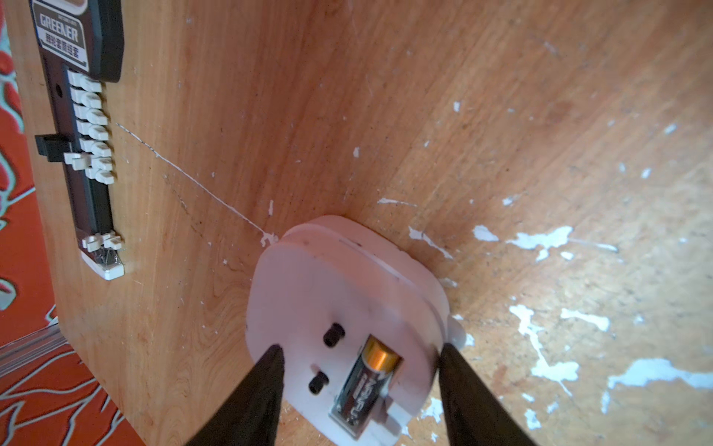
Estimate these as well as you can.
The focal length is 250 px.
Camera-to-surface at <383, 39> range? 3.9 inches.
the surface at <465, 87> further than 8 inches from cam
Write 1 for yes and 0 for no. 0
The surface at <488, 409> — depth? 2.6 inches.
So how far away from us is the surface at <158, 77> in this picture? 6.3 inches.
